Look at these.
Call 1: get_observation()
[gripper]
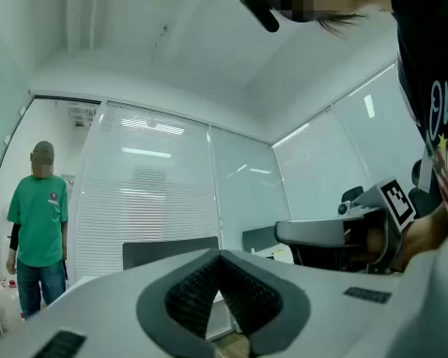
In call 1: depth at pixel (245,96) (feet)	8.7
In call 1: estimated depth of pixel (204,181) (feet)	4.7
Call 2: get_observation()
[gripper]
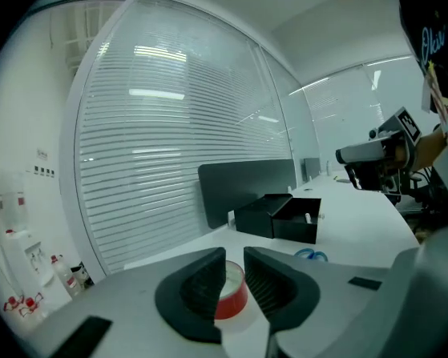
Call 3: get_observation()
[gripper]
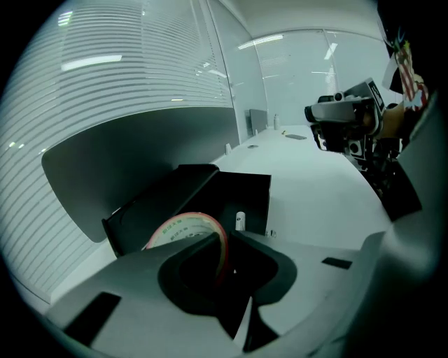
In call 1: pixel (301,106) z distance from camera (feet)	6.4
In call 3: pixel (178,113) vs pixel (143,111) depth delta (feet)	0.2
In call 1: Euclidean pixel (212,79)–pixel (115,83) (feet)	5.4
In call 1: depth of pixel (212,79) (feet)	7.4
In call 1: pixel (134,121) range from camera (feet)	4.0
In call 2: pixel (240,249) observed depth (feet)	0.9
